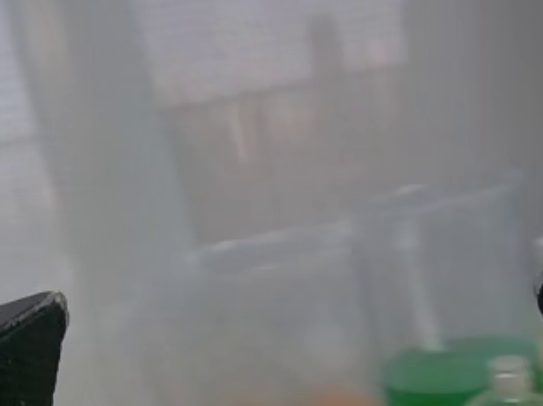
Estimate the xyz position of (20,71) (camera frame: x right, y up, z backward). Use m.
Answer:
(-0.212, 0.110, -0.585)

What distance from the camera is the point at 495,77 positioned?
88.8 centimetres

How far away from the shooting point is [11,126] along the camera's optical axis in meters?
0.578

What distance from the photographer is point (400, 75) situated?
0.834 metres

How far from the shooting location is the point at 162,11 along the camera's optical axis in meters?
0.681

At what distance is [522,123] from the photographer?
0.902 metres

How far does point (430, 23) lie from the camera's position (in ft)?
2.800

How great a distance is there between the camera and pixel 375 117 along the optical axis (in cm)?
81.5

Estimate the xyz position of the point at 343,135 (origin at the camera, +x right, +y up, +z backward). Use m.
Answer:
(0.079, 0.074, -0.793)

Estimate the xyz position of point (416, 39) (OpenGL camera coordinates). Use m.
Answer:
(0.169, 0.192, -0.845)

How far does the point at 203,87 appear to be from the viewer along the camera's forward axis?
0.704 m

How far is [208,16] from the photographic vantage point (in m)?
0.718
